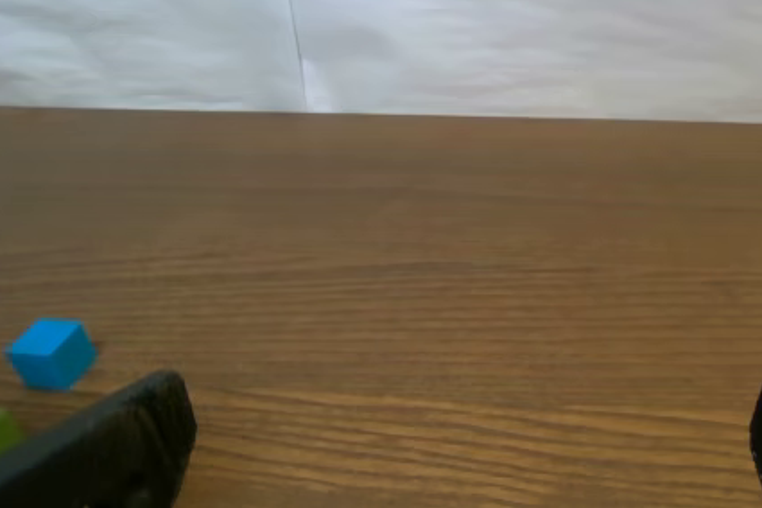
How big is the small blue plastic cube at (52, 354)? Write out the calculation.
True size ≈ 3.7 cm
Edge pixels: (29, 329), (76, 379)
Size in the image = √((76 - 29)² + (379 - 329)²) = 69 px
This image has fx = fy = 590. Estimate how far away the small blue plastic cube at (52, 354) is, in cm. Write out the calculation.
Depth = focal length · true size / size in the image = 590 · 3.7 / 69 = 31.6 cm
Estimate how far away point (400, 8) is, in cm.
58.0
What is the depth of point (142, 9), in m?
0.605
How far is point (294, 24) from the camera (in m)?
0.599
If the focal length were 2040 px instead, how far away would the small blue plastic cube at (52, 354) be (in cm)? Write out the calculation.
Depth = focal length · true size / size in the image = 2040 · 3.7 / 69 = 109.4 cm
